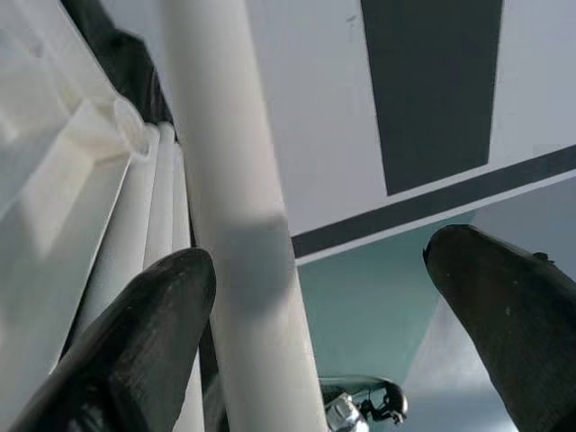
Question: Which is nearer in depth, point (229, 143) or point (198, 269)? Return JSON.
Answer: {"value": "point (198, 269)"}

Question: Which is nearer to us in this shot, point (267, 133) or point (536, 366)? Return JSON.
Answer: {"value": "point (536, 366)"}

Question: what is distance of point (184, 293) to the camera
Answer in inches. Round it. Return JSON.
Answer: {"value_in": 3}

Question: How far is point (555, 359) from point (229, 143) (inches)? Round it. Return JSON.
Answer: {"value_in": 4}

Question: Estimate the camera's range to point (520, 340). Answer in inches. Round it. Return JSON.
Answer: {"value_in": 3}

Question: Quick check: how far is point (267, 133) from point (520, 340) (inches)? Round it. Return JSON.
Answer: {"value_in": 4}

